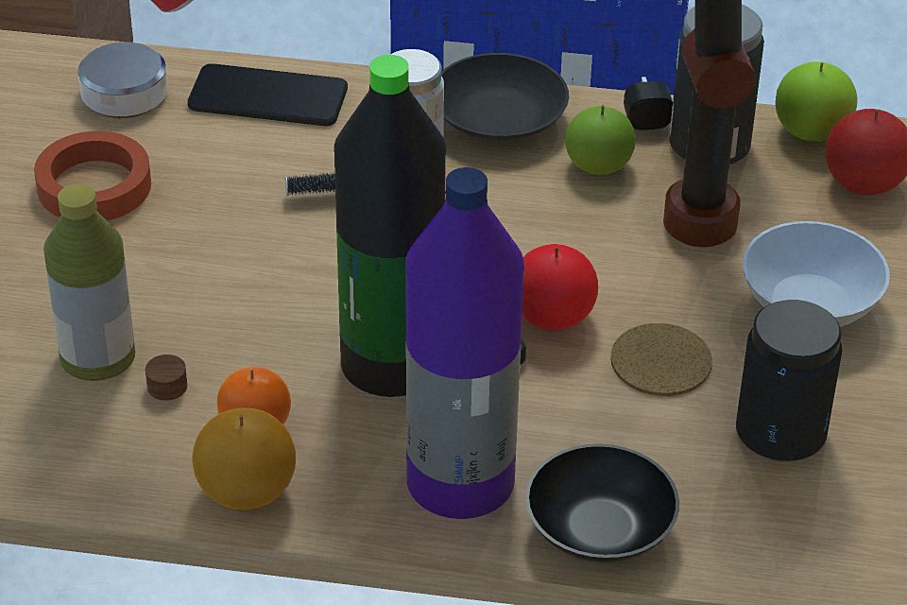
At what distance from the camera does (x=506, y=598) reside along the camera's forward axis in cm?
173.2

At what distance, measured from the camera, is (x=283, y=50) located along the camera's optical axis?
11.689 feet

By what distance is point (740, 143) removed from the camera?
6.835 feet

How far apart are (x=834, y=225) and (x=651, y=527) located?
382mm

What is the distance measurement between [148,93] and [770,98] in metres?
1.568

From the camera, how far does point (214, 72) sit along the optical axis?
2189mm

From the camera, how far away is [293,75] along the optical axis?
7.175 feet

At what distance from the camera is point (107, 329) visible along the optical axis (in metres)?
1.842

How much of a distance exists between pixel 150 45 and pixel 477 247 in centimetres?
74.6

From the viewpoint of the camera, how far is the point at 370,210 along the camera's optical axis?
173.2 cm

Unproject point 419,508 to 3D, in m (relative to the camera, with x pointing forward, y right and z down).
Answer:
(1.773, -0.027, 0.165)

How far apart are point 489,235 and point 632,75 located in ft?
5.680

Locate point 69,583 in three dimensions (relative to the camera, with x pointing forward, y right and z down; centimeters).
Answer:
(273.0, -47.4, 34.7)

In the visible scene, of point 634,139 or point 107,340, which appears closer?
point 107,340

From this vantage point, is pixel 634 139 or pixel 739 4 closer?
pixel 739 4

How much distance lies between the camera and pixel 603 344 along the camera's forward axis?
1.917 metres
